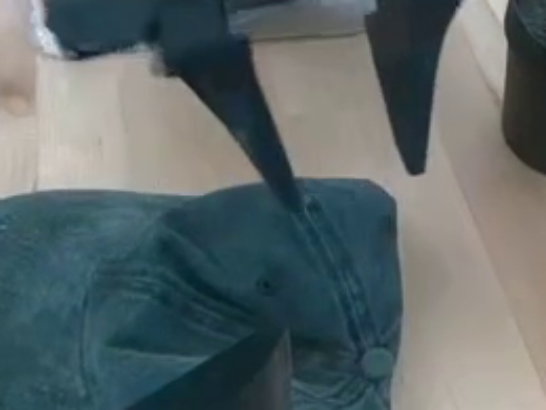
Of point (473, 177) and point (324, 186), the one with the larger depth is point (473, 177).
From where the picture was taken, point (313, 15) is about 47.4 cm away.
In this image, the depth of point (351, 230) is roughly 32.5 cm.
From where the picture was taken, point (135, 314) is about 30.1 cm away.
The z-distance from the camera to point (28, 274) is 32.7 cm.
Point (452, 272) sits 36.6 cm from the camera.
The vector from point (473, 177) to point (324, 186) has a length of 11.9 cm.
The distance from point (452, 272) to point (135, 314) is 16.9 cm.
